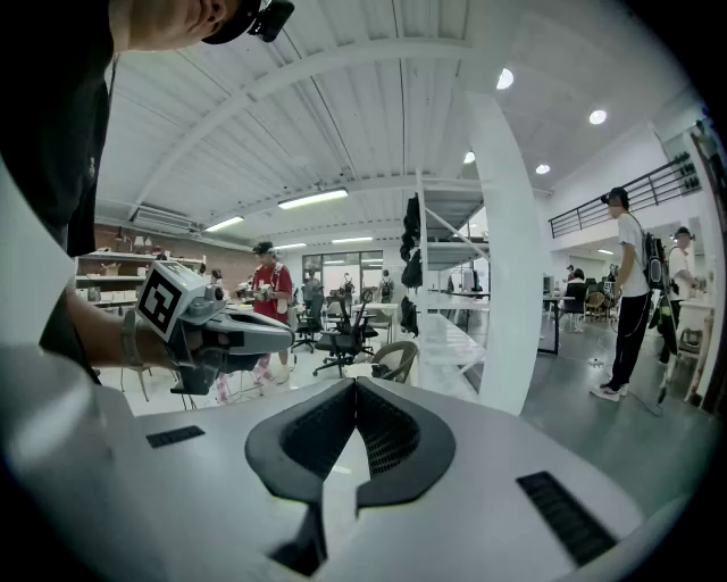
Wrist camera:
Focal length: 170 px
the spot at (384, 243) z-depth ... 165.0 inches.
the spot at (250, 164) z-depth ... 67.3 inches.
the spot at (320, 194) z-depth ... 85.8 inches.
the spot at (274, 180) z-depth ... 84.3 inches.
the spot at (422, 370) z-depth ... 44.5 inches.
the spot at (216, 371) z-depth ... 6.3 inches.
